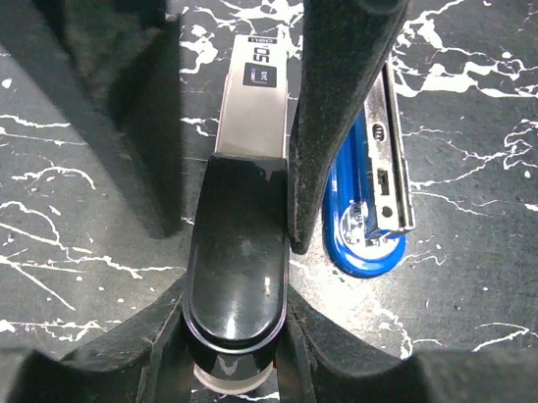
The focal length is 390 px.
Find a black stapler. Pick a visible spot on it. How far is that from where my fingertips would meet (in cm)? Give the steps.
Where the fingertips would meet: at (235, 286), depth ≈ 14.9 cm
Black stapler: at (249, 128), depth ≈ 12.9 cm
Forward = object depth - fingertip depth = 12.9 - 14.9 = -2.0 cm
Right of the fingertips ≈ 0.5 cm
Down from the fingertips ≈ -5.5 cm
Straight-line distance = sqrt(forward^2 + right^2 + down^2) = sqrt((-2.0)^2 + 0.5^2 + (-5.5)^2) = 5.9 cm
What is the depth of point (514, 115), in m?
0.207
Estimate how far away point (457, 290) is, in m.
0.184
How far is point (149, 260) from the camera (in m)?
0.180
